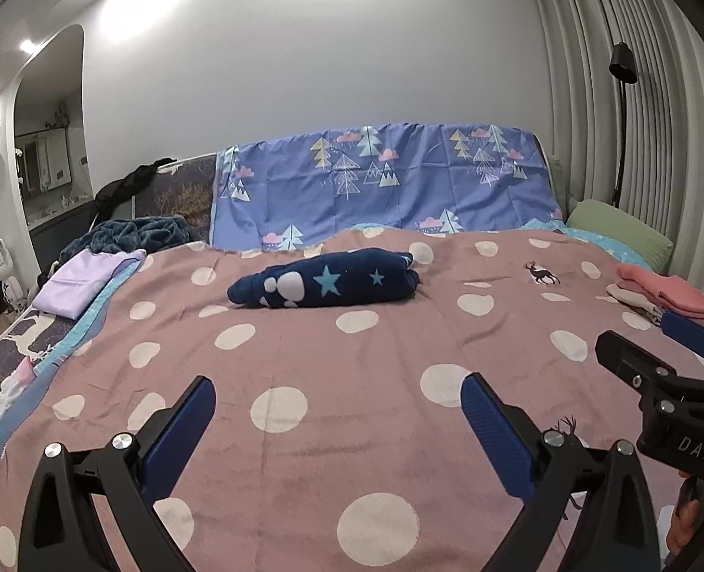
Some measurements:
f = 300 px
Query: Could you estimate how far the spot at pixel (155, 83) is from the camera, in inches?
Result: 40.5 in.
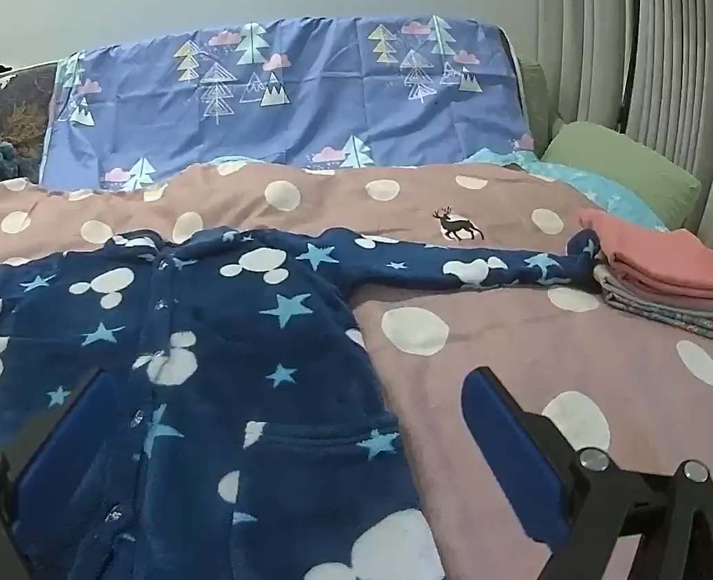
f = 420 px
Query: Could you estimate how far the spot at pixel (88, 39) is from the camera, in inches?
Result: 40.3 in.
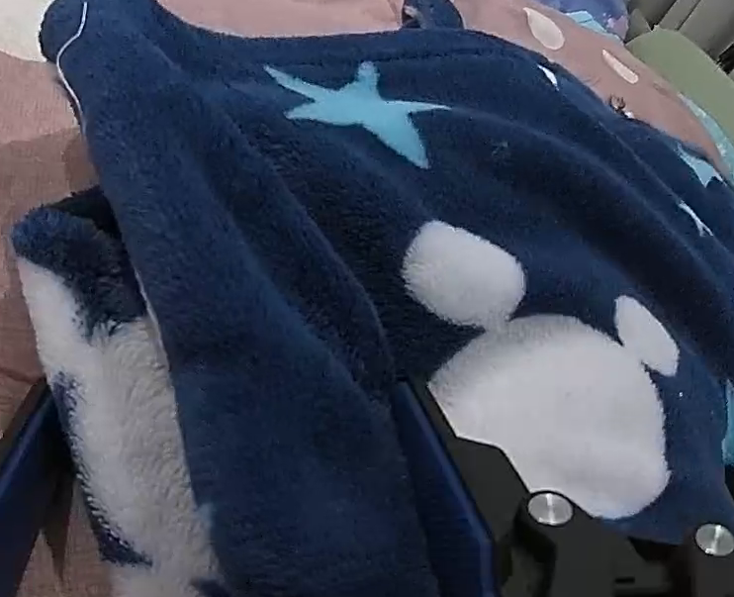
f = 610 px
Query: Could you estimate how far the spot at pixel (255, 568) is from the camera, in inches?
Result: 3.2 in.
